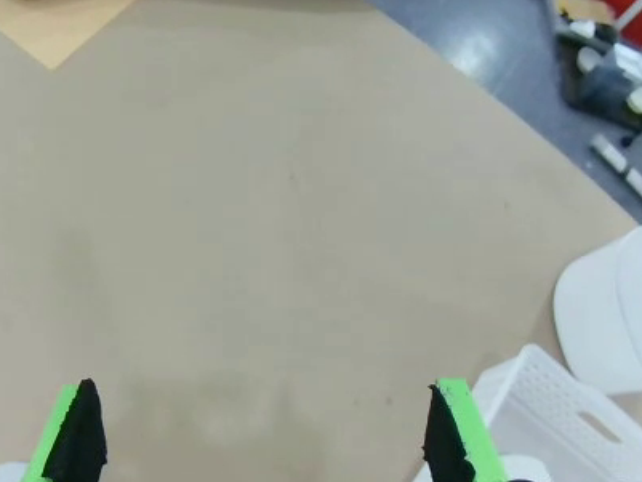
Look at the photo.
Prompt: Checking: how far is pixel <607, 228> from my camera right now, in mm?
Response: 539 mm

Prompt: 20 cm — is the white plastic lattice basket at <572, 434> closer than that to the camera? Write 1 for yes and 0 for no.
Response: 0

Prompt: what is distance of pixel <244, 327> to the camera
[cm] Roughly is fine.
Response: 43 cm

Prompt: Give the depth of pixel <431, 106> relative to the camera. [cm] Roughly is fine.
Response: 53 cm

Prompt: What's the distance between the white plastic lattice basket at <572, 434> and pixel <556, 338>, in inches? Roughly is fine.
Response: 3 in

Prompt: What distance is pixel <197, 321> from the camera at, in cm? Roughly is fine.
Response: 42 cm

